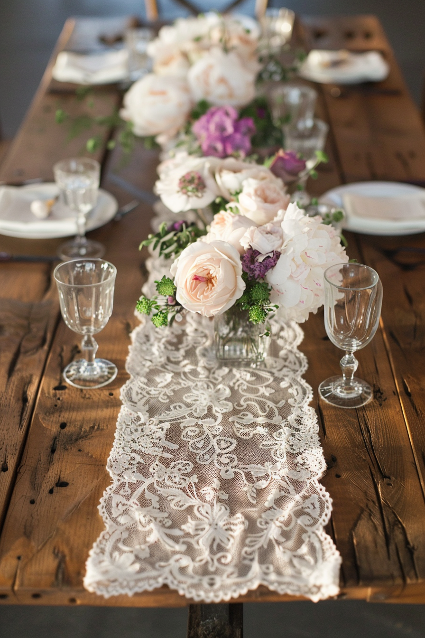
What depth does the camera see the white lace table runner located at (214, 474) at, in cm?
123.2cm
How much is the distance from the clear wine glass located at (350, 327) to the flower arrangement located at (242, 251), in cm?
17.1cm
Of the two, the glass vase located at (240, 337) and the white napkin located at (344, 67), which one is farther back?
The white napkin
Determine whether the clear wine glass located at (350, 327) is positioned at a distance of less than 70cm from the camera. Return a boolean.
False
